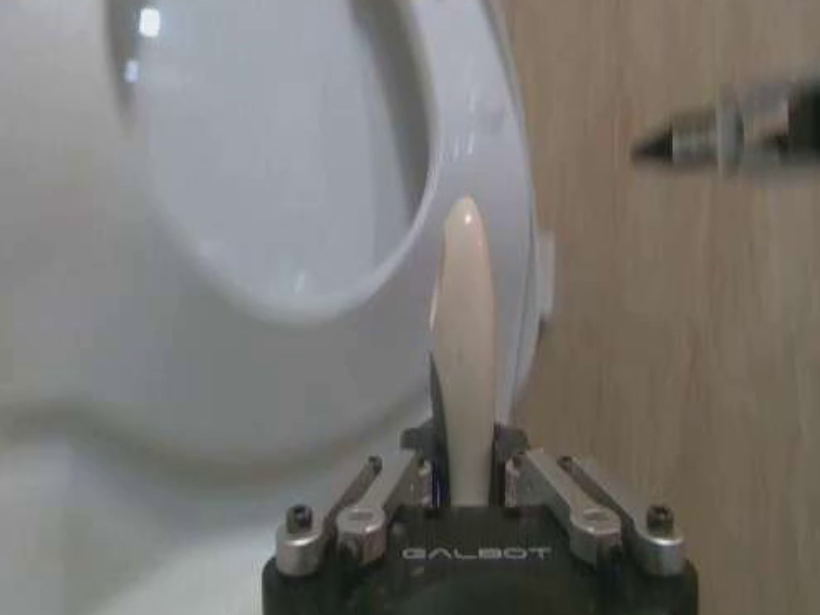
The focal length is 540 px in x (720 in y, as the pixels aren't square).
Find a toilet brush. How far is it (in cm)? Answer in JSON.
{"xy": [461, 343], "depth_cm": 18.9}
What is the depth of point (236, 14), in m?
0.395
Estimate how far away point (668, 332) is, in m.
0.642
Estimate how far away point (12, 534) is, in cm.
24.7
